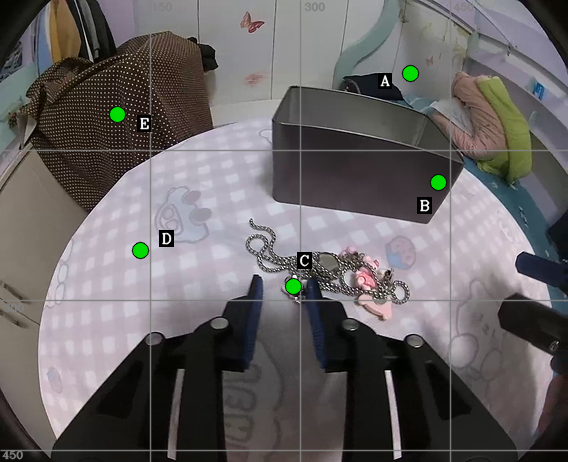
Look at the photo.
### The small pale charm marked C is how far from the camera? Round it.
0.13m

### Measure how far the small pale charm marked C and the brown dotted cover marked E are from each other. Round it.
0.55m

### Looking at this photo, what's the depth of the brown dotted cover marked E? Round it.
0.35m

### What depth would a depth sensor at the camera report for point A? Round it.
1.02m

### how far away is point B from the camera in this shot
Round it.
0.13m

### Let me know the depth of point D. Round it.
0.14m

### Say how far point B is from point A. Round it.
1.55m

